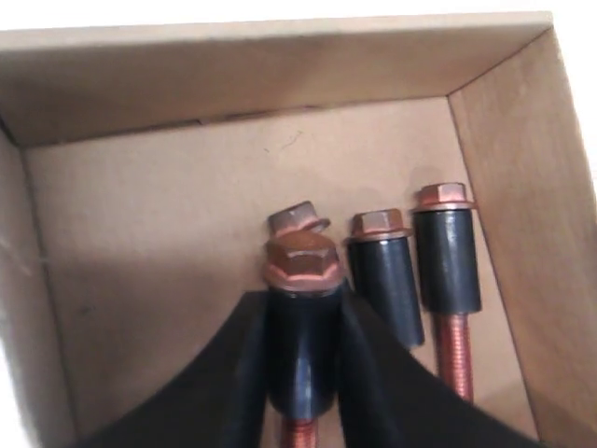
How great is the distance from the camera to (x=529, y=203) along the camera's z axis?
14.5cm

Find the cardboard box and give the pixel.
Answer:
(233, 56)

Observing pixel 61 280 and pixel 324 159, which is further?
pixel 324 159

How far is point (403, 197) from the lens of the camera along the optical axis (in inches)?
6.04

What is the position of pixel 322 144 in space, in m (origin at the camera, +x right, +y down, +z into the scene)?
(0.007, -0.019, 0.147)

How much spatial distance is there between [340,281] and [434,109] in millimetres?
88

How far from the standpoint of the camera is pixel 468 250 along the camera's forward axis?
0.459ft

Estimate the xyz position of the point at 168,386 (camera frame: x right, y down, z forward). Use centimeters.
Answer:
(-2.1, 3.0, 7.5)

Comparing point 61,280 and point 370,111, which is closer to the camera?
point 61,280

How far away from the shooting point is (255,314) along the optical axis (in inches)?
3.96

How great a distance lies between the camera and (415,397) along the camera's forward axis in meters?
0.072

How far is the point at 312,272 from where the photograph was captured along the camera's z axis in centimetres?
10.2

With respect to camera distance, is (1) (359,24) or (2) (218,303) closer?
(1) (359,24)

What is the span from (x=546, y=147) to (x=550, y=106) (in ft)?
0.039

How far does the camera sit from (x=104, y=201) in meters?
0.123

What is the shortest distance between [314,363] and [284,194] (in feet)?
0.176

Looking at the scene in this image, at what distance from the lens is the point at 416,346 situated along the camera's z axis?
0.430 ft

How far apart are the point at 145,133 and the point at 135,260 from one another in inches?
1.39
